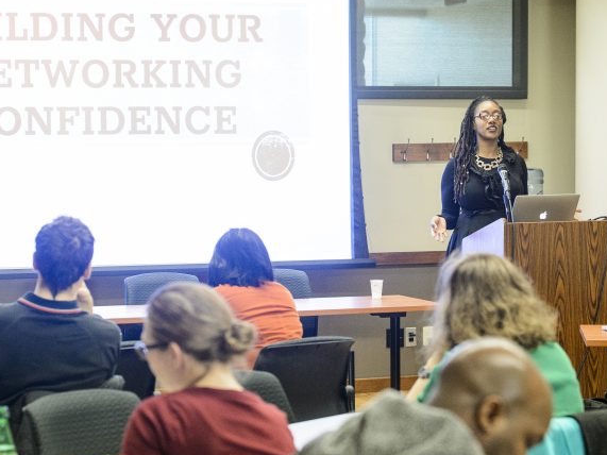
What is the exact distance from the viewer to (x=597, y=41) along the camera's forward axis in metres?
7.36

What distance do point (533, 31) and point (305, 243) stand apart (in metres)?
2.35

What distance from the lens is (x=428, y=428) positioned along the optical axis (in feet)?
3.46

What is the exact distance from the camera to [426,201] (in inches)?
299

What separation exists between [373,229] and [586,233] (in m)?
2.62

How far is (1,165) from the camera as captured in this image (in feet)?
22.3

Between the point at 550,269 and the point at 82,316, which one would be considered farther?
the point at 550,269

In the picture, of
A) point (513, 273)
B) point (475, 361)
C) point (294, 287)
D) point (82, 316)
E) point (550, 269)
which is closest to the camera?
point (475, 361)

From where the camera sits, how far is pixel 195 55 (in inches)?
279

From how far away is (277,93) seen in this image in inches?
283

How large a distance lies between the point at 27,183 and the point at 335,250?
2096 millimetres

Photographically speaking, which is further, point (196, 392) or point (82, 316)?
point (82, 316)

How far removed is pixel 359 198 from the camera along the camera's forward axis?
7.21 m

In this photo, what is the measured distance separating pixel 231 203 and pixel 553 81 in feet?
8.55

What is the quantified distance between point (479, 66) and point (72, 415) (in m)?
5.42

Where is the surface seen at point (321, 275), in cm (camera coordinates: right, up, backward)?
(13, -34, -739)

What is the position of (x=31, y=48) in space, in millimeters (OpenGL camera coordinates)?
(-1758, 1157, -6836)

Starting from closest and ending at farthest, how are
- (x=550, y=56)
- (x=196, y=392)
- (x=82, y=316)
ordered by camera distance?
(x=196, y=392) < (x=82, y=316) < (x=550, y=56)

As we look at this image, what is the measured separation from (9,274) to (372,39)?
2965 millimetres

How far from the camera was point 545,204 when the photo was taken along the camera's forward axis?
502cm

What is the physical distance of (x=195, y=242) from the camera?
23.2ft

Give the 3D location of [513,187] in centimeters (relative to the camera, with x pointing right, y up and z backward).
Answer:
(110, 21, -550)

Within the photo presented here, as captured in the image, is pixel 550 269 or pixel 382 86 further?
pixel 382 86
